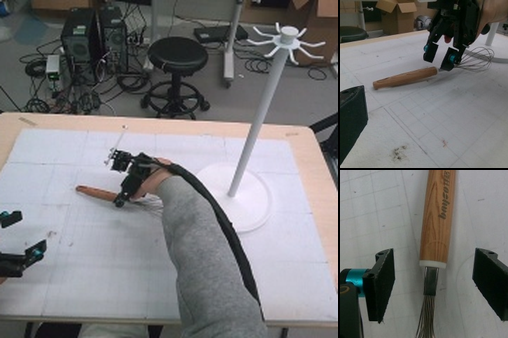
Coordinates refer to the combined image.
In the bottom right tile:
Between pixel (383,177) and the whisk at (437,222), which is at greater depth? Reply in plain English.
Between pixel (383,177) and the whisk at (437,222), the greater distance from the camera belongs to pixel (383,177).
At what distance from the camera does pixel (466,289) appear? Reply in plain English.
In this image, the depth of pixel (466,289) is roughly 12.2 cm.
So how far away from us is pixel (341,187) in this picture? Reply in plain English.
By my estimate, pixel (341,187) is 14.7 cm from the camera.
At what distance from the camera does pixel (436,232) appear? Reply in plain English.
The camera sees pixel (436,232) at a depth of 10.6 cm.
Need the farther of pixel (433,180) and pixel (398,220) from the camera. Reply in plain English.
Out of pixel (433,180) and pixel (398,220), the one further from the camera is pixel (398,220).
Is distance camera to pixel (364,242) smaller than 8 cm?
No
